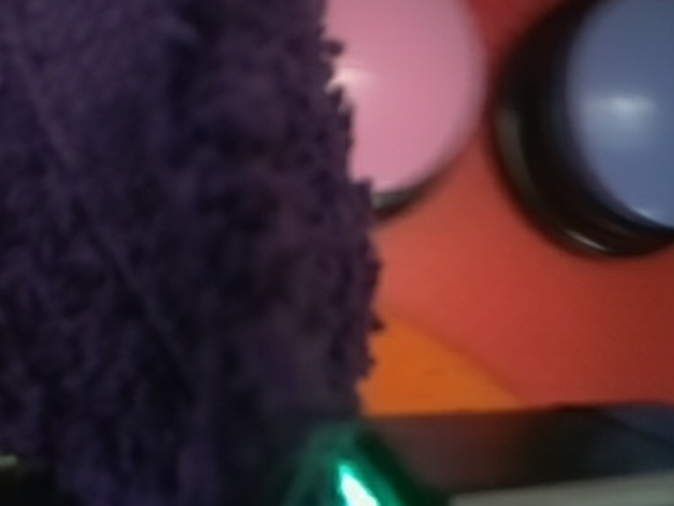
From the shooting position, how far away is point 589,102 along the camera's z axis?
0.544 ft

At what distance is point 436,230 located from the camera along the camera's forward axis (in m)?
0.196

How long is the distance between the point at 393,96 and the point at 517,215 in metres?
0.072

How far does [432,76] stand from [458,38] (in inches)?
0.45

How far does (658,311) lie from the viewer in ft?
0.718

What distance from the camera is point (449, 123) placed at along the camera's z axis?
0.515 ft

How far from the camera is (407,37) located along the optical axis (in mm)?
152

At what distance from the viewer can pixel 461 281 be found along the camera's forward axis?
0.198 meters

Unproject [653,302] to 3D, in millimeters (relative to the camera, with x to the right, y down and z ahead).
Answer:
(108, 17, 218)

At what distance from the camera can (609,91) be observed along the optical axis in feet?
0.545

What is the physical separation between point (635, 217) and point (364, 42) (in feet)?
0.287

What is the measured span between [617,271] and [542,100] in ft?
0.241

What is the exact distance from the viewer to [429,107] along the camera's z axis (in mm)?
155

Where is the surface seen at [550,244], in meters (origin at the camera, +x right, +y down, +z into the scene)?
(0.069, -0.003, 0.206)

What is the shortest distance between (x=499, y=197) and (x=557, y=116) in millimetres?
37

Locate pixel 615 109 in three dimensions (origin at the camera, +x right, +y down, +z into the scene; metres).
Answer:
(0.072, -0.037, 0.167)

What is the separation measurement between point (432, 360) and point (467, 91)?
76 millimetres

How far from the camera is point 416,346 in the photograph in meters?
0.179
